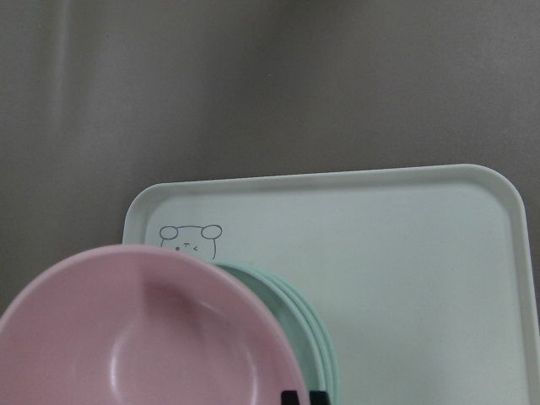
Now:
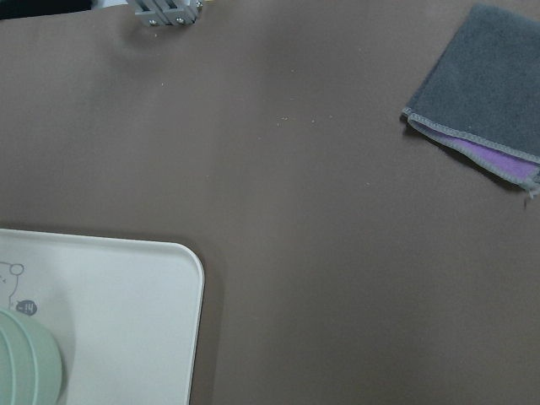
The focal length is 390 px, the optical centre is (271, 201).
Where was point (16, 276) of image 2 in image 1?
[212, 240]
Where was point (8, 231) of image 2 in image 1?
[193, 185]
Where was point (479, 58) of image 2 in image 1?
out of view
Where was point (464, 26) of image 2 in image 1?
out of view
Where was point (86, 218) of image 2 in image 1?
[303, 156]
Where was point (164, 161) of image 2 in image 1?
[408, 71]
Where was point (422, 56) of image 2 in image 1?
out of view
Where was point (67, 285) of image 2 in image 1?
[292, 243]
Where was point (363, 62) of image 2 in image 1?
out of view
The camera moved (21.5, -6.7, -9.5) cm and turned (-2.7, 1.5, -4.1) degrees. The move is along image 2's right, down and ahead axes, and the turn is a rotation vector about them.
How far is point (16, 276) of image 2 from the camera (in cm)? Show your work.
Match in image 1: (212, 240)
Lens distortion: small
Corrected for the turn = (212, 240) rotated by (2.7, -1.5, 4.1) degrees = (200, 217)
Parallax in x = 200 - 16 = 184 px
Pixels from centre = 200 - 271 = -71 px
Depth = (focal length * move right - pixels from centre * move ahead) / parallax = (390 * 21.5 - (-71) * (-9.5)) / 184 = (8385 - 674.5) / 184 = 7710.5 / 184 = 41.9 cm
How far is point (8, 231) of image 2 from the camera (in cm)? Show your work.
Match in image 1: (193, 185)
Lens distortion: small
Corrected for the turn = (193, 185) rotated by (2.7, -1.5, 4.1) degrees = (184, 160)
Parallax in x = 184 - 8 = 176 px
Pixels from centre = 184 - 271 = -87 px
Depth = (focal length * move right - pixels from centre * move ahead) / parallax = (390 * 21.5 - (-87) * (-9.5)) / 176 = (8385 - 826.5) / 176 = 7558.5 / 176 = 42.9 cm
